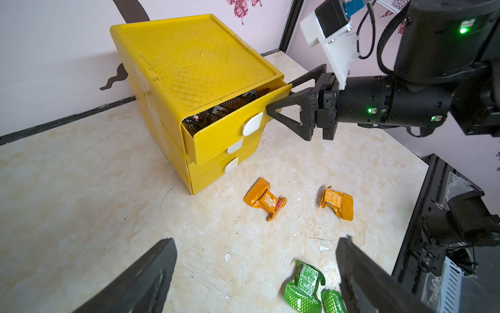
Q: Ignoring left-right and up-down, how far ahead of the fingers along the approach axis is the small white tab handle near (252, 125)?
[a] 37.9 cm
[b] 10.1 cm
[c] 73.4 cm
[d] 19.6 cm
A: [d]
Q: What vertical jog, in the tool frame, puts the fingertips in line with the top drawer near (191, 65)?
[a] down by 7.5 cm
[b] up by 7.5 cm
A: [b]
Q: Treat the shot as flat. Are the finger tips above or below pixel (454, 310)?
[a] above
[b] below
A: [a]
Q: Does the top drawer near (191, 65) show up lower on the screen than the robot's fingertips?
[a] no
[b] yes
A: [a]
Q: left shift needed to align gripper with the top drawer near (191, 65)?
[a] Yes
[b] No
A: [a]
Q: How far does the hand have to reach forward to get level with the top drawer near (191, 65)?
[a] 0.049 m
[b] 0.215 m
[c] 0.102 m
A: [b]
